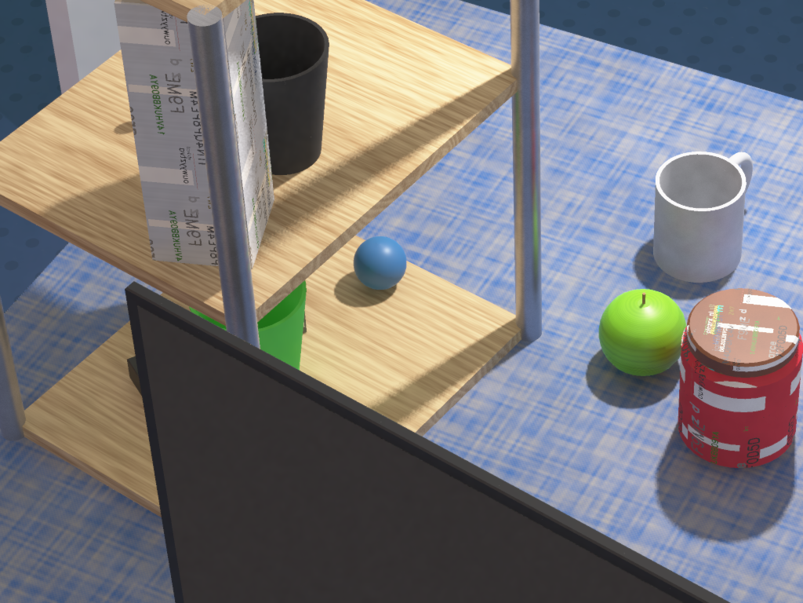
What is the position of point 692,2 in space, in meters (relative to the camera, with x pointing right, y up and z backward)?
(0.417, 0.428, -3.735)

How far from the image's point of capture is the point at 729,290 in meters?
1.931

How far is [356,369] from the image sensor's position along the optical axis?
202.9 cm

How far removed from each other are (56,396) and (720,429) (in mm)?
514

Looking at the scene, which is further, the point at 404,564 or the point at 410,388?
the point at 410,388

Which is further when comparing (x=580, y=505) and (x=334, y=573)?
(x=580, y=505)

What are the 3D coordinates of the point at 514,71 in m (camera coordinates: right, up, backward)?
(0.082, 0.166, -1.876)

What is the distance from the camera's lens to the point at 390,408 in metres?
1.997

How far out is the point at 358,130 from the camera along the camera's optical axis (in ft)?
6.053

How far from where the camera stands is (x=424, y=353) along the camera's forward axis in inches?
80.26

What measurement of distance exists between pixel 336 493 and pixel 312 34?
43.7 centimetres

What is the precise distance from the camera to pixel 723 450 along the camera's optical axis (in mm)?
1936

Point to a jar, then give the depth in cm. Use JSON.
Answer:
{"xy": [739, 378], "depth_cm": 188.7}

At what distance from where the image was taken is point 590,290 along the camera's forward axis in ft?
6.887

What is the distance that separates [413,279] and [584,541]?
0.782 metres

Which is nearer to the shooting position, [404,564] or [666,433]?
[404,564]

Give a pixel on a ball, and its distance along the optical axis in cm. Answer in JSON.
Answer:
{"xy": [379, 262], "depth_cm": 206.3}

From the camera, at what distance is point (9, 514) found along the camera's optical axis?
6.403 ft

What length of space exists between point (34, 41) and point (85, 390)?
1.790 m
